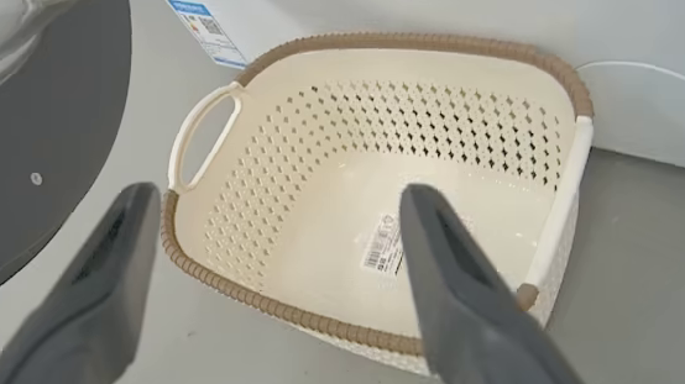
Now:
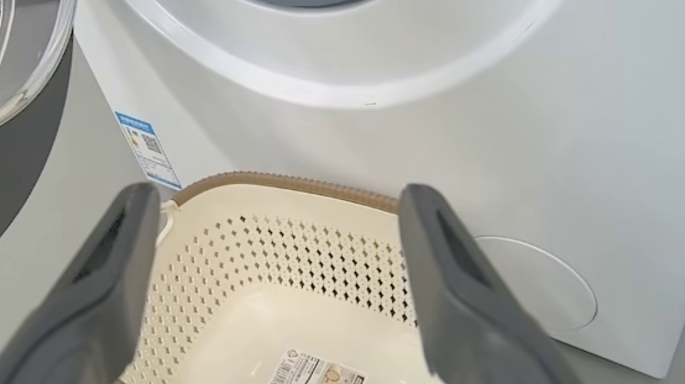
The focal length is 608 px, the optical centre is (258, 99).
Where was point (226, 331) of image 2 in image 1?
[318, 203]
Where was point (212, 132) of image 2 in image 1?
[270, 1]
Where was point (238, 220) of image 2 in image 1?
[310, 91]
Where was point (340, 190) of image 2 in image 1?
[416, 40]
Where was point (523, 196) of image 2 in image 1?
[636, 10]
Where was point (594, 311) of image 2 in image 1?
out of view
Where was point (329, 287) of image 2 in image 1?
[420, 145]
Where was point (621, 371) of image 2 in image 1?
out of view
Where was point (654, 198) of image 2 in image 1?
out of view
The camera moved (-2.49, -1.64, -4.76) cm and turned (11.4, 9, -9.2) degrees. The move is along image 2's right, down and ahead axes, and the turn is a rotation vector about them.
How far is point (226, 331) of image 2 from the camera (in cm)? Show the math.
Match in image 1: (318, 203)
Lens distortion: small
Corrected for the turn = (318, 203) rotated by (-11.4, -9, 9.2) degrees = (195, 334)
Shift in x = 195 − 226 = -31 px
Pixels from centre = 195 − 258 = -63 px
Depth = (focal length × move right − pixels from centre × move ahead) ÷ shift = (608 × (-2.49) − (-63) × (-4.76)) ÷ (-31) = (-1513.92 − 299.88) ÷ (-31) = -1813.8 ÷ (-31) = 58.5 cm
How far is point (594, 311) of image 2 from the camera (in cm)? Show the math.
Match in image 1: out of view, so can't triangulate
Depth by eye ≈ 43.2 cm
